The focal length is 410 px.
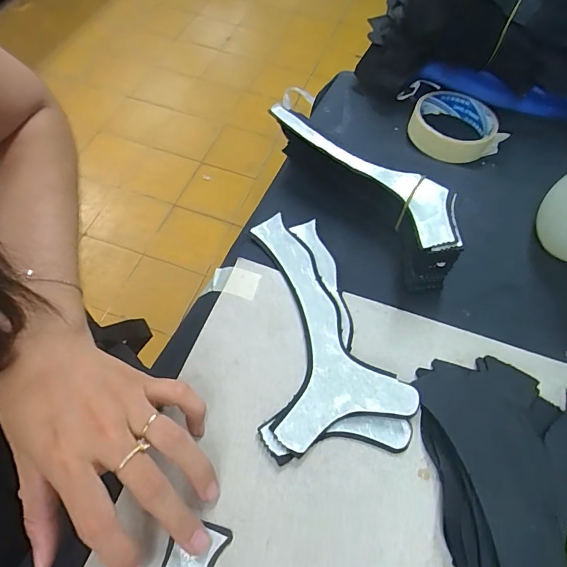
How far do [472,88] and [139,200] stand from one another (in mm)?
1075

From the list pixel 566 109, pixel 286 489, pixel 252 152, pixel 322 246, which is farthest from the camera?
pixel 252 152

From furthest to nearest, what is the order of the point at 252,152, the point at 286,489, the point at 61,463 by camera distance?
the point at 252,152 → the point at 286,489 → the point at 61,463

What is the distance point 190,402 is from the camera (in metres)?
0.26

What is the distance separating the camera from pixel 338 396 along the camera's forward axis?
27.9 cm

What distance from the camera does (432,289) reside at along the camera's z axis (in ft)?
1.06

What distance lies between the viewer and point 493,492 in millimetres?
239

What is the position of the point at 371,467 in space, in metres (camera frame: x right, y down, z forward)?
(0.056, 0.118, 0.264)

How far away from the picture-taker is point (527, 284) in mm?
339

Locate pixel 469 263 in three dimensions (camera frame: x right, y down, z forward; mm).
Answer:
(153, -17, 341)

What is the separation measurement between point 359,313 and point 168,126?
1.36 m

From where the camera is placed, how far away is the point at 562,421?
0.906ft

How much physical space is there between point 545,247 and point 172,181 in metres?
1.18

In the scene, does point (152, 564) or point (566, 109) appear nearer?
point (152, 564)

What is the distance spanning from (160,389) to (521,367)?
24.8 cm

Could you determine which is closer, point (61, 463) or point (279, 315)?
point (61, 463)

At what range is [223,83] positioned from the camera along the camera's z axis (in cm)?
152.6

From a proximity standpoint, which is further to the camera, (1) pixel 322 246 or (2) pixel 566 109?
(2) pixel 566 109

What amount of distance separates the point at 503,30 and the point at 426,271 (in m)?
0.27

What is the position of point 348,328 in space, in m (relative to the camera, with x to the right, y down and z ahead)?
(0.049, 0.034, 0.309)

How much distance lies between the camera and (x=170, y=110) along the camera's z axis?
58.47 inches

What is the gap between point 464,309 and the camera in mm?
321

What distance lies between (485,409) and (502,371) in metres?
0.04
